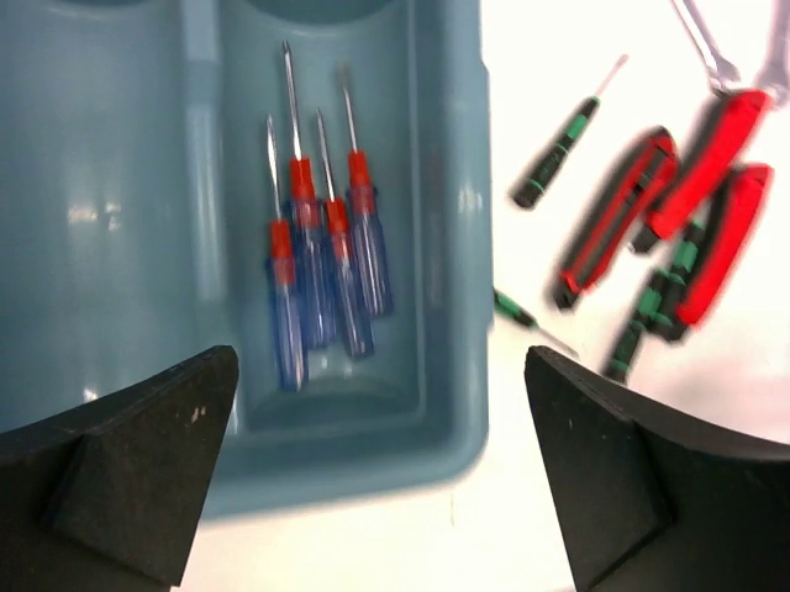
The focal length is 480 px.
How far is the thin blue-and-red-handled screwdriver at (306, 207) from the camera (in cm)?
29.1
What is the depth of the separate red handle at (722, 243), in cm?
38.0
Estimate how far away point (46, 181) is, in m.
0.261
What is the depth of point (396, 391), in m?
0.305
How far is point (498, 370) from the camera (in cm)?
35.5
